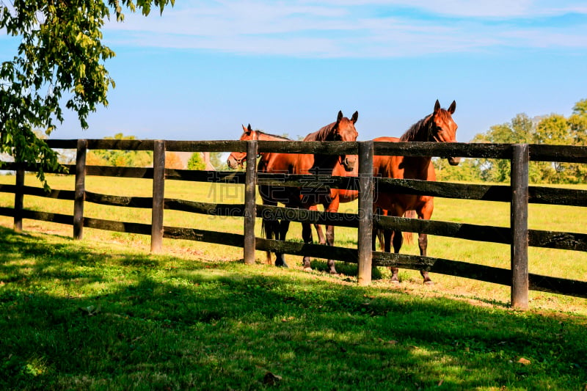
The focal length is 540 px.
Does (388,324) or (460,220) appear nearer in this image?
(388,324)

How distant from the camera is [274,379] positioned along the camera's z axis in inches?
161

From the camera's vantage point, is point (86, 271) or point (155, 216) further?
point (155, 216)

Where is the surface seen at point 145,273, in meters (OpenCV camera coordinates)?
(-2.16, 1.14, 7.87)

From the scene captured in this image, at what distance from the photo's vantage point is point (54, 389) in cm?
394

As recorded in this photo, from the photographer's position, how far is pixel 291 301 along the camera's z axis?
6.50m

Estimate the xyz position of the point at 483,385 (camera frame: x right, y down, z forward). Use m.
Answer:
(1.49, 1.49, 4.22)

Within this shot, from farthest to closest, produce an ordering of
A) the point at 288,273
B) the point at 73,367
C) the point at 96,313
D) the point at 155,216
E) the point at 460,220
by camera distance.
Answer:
the point at 460,220
the point at 155,216
the point at 288,273
the point at 96,313
the point at 73,367

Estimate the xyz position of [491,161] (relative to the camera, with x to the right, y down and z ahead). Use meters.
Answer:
(25.66, -4.46, 69.56)

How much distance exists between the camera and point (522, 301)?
6898 millimetres

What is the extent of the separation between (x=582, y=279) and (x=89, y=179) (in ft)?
100

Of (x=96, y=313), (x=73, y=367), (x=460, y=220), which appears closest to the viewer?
(x=73, y=367)

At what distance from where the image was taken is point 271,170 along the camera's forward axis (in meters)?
10.7

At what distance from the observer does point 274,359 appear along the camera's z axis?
15.0 ft

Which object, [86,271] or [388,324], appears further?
[86,271]

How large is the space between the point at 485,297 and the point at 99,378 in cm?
601

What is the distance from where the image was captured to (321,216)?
8469 mm

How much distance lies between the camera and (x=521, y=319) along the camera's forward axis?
20.6ft

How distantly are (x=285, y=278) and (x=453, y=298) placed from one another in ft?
7.69

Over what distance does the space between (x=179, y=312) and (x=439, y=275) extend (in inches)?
243

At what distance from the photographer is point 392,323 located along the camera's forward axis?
5.73 meters

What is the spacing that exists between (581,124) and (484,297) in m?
79.7

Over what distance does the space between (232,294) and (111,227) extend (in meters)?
4.96
